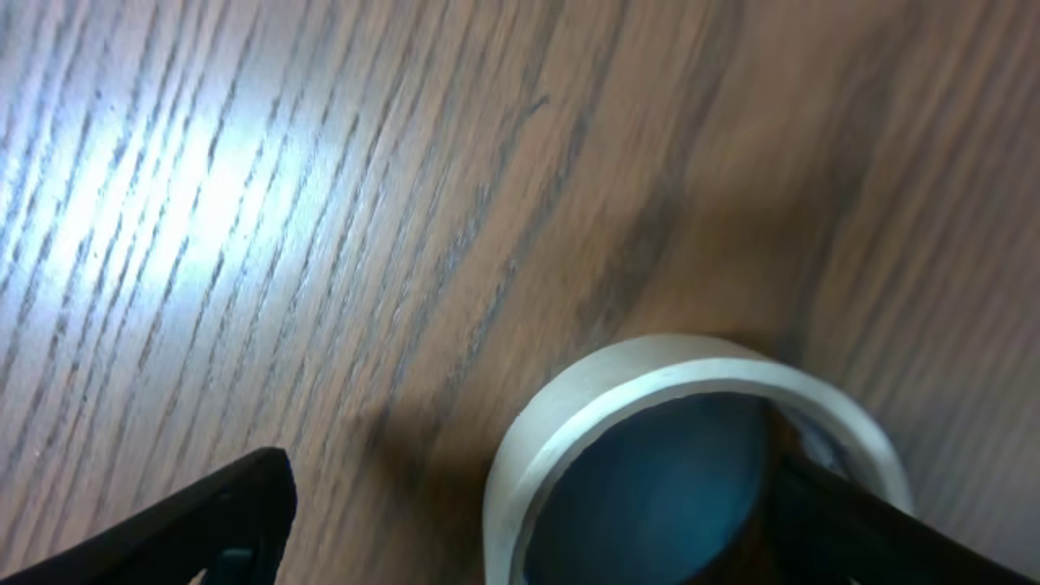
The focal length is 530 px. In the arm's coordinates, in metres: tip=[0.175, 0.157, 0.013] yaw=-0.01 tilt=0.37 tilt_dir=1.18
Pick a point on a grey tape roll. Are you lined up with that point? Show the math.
Grey tape roll: at (652, 371)
Spot straight below the gripper: (511, 454)
Error right in the image ≈ 0.027 m
Error up in the image ≈ 0.017 m
Image right, in the arm's axes = (cos(yaw), sin(yaw)) = (cos(-0.01), sin(-0.01)) = (1.000, -0.010)
Image up, in the arm's axes = (-sin(yaw), cos(yaw)) = (0.010, 1.000)
Move = error right × image right + error up × image up = 0.027 × (1.000, -0.010) + 0.017 × (0.010, 1.000) = (0.027, 0.017) m
Target = tip + move = (0.175, 0.157) + (0.027, 0.017) = (0.202, 0.174) m
Distance to move = √(0.027² + 0.017²) = 0.032 m
Lined up (within 0.02 m)? 0.032 ≥ 0.02, so no
